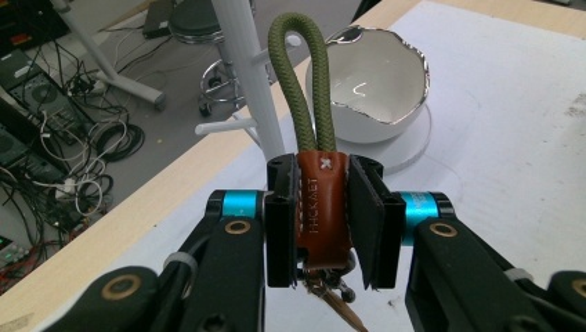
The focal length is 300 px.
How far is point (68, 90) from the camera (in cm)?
154.5
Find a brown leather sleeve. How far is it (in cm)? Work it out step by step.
Pixel: (322, 226)
Endpoints: (324, 152), (324, 267)
Size in pixels = 267 - 152 = 115 px
Real size ~ 3.8 cm
Depth = focal length * real size / size in pixels = 300 * 3.8 / 115 = 9.9 cm
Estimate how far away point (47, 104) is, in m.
1.257
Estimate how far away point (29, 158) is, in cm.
115.8
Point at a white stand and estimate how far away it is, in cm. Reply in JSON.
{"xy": [143, 91], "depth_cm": 147.4}
